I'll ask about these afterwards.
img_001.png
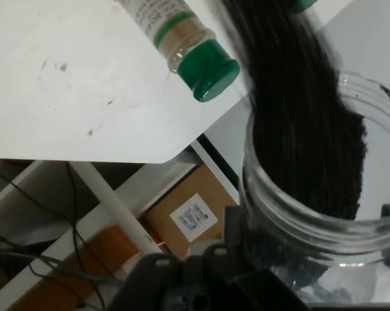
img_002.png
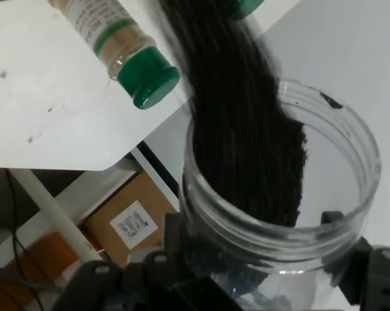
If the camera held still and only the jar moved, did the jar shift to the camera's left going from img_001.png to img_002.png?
yes
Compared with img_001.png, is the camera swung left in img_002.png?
no
